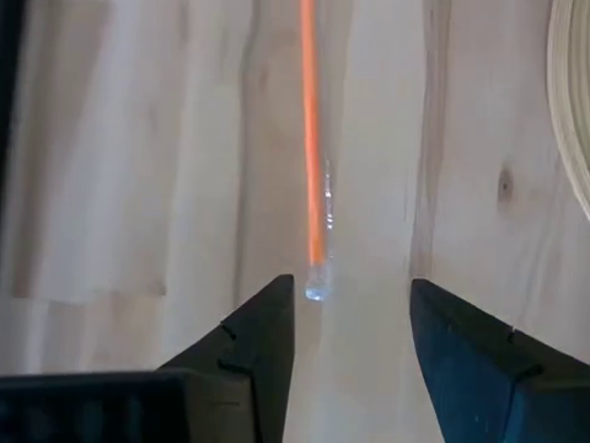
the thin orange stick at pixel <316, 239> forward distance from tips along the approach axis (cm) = 10
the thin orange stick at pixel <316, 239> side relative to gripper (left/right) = left
